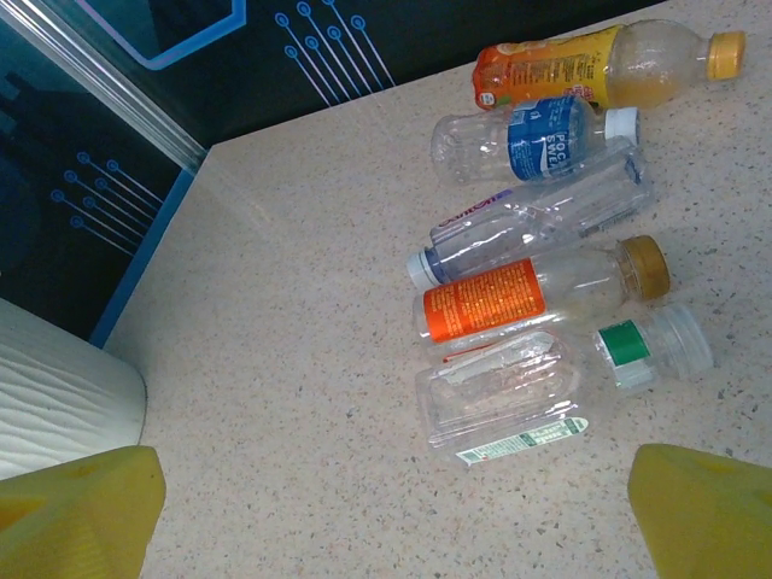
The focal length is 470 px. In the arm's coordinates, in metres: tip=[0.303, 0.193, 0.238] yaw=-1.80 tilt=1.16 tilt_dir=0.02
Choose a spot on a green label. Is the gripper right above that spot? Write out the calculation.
Green label: at (623, 340)
Where the gripper would land: (600, 574)
Offset right in the picture: about 0.047 m
Offset up in the picture: about 0.105 m
Picture right, in the arm's axes = (cos(yaw), sin(yaw)) = (cos(-1.80), sin(-1.80)) = (-0.227, -0.974)
Picture up, in the arm's axes = (-sin(yaw), cos(yaw)) = (0.974, -0.227)
Move = offset right * picture right + offset up * picture up = 0.047 * (-0.227, -0.974) + 0.105 * (0.974, -0.227) = (0.092, -0.070) m
Goal = tip + move = (0.303, 0.193) + (0.092, -0.070) = (0.395, 0.123) m
Distance to move = sqrt(0.092^2 + (-0.070)^2) = 0.116 m
Lined up (within 0.02 m)? 0.116 >= 0.02, so no
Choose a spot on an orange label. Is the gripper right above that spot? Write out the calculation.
Orange label: at (502, 296)
Where the gripper would land: (600, 574)
Offset right in the picture: about -0.011 m
Offset up in the picture: about 0.148 m
Picture right, in the arm's axes = (cos(yaw), sin(yaw)) = (cos(-1.80), sin(-1.80)) = (-0.227, -0.974)
Picture up, in the arm's axes = (-sin(yaw), cos(yaw)) = (0.974, -0.227)
Move = offset right * picture right + offset up * picture up = -0.011 * (-0.227, -0.974) + 0.148 * (0.974, -0.227) = (0.147, -0.023) m
Goal = tip + move = (0.303, 0.193) + (0.147, -0.023) = (0.450, 0.170) m
Distance to move = sqrt(0.147^2 + (-0.023)^2) = 0.149 m
Lined up (within 0.02 m)? 0.149 >= 0.02, so no
